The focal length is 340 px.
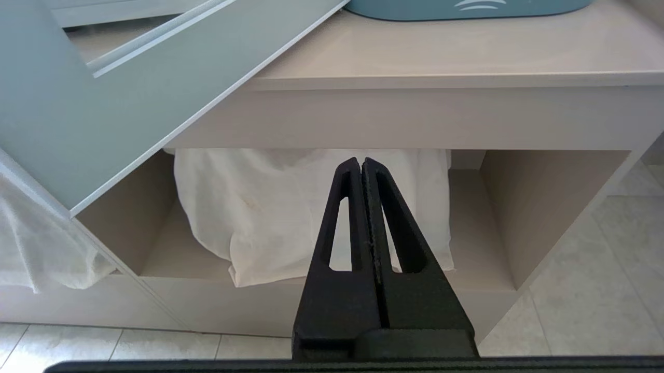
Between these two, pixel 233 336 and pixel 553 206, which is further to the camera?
pixel 233 336

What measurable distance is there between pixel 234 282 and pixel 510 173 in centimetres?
63.6

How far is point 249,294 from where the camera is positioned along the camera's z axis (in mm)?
779

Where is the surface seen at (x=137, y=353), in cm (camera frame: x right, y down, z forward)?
(-59.0, 50.5, 102.0)

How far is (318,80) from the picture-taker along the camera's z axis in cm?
34.0

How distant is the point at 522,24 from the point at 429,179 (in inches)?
10.92

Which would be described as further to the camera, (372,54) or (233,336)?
(233,336)

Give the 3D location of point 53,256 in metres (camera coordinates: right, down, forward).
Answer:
(-0.631, 0.156, 0.763)

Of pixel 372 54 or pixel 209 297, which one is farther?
pixel 209 297

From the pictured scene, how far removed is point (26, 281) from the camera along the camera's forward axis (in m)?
0.778

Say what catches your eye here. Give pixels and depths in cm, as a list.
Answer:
- counter (441, 56): 35.1 cm
- white cloth (310, 207): 63.9 cm

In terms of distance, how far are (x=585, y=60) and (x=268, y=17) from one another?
310mm

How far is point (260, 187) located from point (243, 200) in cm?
5.1

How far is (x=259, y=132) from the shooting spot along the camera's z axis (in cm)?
40.4

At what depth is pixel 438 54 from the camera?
0.354m

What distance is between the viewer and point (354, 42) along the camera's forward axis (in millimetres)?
379

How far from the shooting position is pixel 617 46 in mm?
343

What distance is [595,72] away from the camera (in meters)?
0.317
